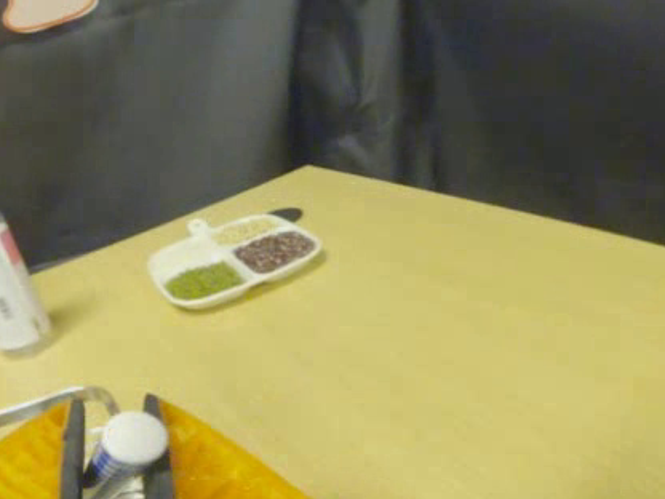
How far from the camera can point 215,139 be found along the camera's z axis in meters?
0.727

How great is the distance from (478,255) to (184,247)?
29.2cm

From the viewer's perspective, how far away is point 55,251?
68.6cm

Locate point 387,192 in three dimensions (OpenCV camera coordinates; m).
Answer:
(0.067, -0.074, 0.619)

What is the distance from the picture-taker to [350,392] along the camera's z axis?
316mm

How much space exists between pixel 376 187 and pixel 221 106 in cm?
27.2

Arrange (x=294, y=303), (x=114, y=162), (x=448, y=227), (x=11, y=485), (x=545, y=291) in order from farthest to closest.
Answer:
(x=114, y=162)
(x=448, y=227)
(x=294, y=303)
(x=545, y=291)
(x=11, y=485)

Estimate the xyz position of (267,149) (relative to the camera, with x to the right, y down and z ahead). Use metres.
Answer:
(-0.092, -0.168, 0.757)

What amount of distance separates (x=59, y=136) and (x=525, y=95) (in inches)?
29.44

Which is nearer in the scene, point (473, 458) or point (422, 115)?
point (473, 458)

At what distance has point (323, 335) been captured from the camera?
1.239 feet

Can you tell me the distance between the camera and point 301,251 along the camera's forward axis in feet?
1.546

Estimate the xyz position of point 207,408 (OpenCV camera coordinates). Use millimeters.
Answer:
(-73, 117, 315)

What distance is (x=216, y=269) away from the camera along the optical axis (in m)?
0.468

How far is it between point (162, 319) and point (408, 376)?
22.0 centimetres

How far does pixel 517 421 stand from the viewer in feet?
0.885

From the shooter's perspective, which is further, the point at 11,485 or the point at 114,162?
the point at 114,162

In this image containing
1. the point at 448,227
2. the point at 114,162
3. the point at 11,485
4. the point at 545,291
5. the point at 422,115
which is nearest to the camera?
the point at 11,485

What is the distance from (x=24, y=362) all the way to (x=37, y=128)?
1.384ft

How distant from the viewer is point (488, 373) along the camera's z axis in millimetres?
312

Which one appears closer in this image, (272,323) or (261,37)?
(272,323)

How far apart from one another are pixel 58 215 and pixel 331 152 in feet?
1.423

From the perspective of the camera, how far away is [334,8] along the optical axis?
2.524 ft
